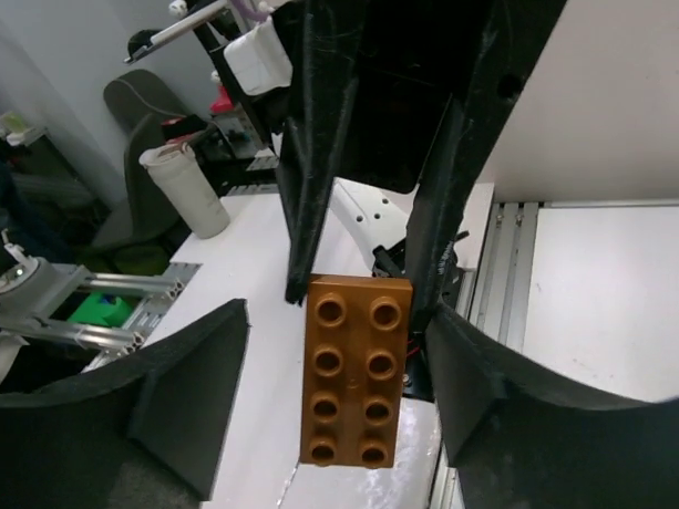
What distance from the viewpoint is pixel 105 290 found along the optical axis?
856 mm

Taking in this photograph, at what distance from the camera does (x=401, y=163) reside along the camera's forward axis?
16.2 centimetres

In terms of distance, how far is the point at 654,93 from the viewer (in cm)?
52.8

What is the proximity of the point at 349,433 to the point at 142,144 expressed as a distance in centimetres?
178.3

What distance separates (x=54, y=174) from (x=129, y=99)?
2.269 ft

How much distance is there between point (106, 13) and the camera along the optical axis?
2391 millimetres

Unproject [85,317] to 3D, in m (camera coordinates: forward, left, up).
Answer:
(0.826, 0.478, -0.118)

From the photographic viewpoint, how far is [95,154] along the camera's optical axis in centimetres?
252.1

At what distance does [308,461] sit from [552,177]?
2.116 feet

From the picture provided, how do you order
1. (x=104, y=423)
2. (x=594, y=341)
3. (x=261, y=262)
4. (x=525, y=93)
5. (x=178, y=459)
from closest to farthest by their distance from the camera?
(x=104, y=423), (x=178, y=459), (x=594, y=341), (x=525, y=93), (x=261, y=262)

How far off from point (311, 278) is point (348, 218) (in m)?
0.346

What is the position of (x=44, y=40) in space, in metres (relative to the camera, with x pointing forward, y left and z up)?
(2.186, 1.470, 1.069)

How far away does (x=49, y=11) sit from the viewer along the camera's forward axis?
2.182m

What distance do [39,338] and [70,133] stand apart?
208.9cm

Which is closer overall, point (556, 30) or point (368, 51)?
point (368, 51)

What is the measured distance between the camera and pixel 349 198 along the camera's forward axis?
47.3 cm

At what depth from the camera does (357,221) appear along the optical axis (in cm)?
46.5

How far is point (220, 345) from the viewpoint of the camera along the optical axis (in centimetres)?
12.1

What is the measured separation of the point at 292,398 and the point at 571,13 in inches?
22.75

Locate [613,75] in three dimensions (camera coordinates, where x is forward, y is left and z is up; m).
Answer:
(0.533, -0.346, 0.226)

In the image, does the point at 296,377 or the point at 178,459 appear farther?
the point at 296,377

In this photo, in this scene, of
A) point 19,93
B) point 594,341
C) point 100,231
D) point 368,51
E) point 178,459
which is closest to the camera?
point 178,459

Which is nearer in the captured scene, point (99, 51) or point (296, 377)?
point (296, 377)
